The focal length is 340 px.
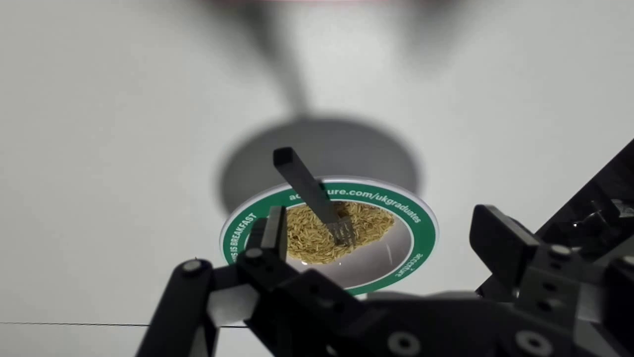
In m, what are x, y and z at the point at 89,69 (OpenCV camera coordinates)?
(-0.130, -0.064, 0.199)

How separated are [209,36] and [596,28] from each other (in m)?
0.216

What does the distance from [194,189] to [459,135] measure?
0.208m

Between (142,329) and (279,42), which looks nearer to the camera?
(279,42)

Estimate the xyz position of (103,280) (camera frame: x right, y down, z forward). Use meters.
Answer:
(-0.233, 0.115, 0.380)

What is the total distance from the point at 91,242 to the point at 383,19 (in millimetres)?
322

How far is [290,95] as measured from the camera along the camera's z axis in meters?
0.215

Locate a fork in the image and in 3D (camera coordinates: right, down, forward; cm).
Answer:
[307, 186], at (-0.2, 0.4, 16.8)

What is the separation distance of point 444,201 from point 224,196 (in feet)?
0.621

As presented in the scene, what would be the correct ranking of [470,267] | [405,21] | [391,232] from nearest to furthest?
[405,21]
[391,232]
[470,267]

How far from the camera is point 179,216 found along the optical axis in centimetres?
30.1

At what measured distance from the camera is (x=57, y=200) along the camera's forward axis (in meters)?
0.280

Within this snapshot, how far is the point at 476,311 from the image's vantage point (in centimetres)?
8.3

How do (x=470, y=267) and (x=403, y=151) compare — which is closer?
(x=403, y=151)

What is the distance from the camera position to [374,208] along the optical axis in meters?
0.269

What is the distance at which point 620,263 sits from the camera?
0.348 ft

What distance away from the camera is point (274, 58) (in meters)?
0.198

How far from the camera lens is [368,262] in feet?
1.011
